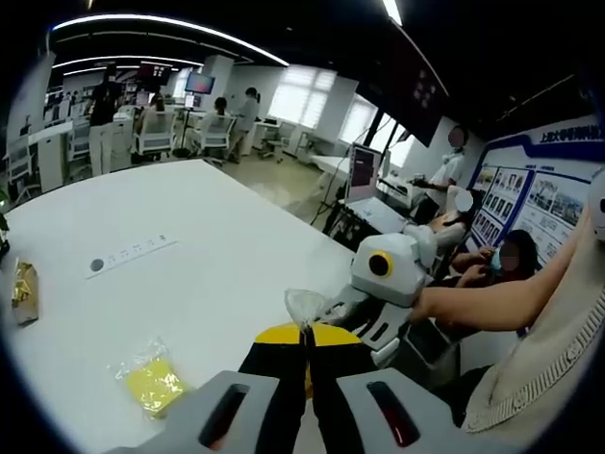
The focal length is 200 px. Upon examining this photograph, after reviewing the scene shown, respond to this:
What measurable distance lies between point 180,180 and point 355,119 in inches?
177.70

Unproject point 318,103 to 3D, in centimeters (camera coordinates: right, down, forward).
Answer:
(39.7, -309.8, 443.3)

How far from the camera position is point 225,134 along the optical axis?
9.228 ft

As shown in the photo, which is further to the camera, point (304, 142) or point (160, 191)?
point (304, 142)

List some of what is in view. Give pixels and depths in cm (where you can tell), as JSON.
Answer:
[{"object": "white table", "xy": [206, 237], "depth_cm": 54.1}, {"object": "white power strip", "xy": [129, 256]}, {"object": "gold wrapped box", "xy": [22, 290]}]

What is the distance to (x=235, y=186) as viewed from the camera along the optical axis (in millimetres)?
894

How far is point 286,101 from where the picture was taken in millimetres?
4734

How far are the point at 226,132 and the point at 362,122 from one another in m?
3.067

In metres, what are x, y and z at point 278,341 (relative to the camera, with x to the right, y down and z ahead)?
(-0.011, 0.053, 0.082)

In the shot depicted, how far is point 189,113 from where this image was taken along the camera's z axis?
9.362 feet

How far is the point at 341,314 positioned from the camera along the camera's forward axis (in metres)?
0.196

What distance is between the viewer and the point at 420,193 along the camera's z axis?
2075mm

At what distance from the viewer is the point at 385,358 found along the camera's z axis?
0.154m

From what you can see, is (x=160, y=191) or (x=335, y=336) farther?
(x=160, y=191)

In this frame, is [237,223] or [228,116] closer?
[237,223]

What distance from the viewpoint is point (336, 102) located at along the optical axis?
4.259 meters

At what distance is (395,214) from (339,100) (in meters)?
4.443

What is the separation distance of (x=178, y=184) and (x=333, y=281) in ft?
2.377
